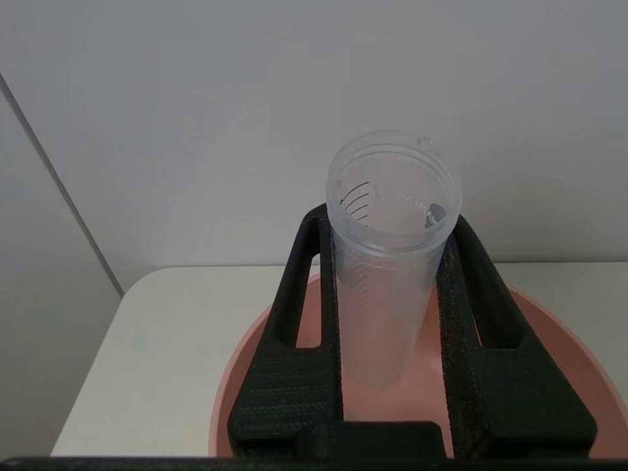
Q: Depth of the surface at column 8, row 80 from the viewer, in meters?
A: Somewhere near 0.209m.
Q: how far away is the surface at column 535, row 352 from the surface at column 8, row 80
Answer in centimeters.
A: I'd say 24.7cm.
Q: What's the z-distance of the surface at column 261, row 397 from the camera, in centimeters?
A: It's about 7.1cm away.
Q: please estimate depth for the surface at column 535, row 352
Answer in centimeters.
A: Maybe 7.3cm.
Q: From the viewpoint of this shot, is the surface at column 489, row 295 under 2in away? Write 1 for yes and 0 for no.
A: 0
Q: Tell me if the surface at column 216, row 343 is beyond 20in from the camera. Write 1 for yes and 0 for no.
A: 0
